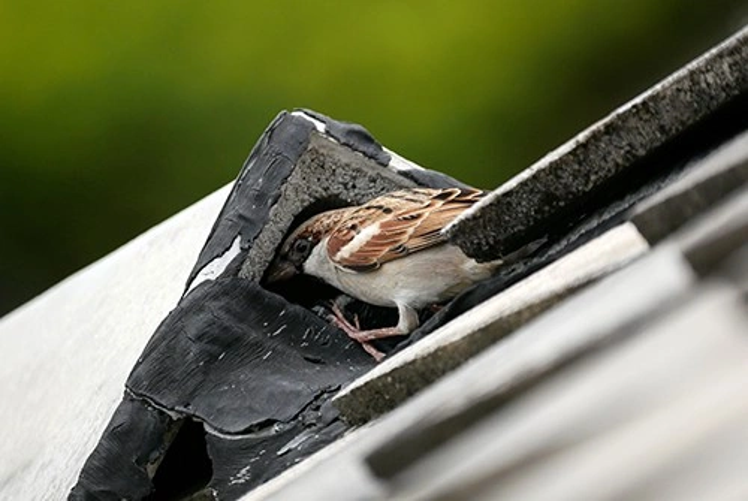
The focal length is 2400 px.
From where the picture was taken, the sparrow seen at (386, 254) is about 109.7 centimeters away.
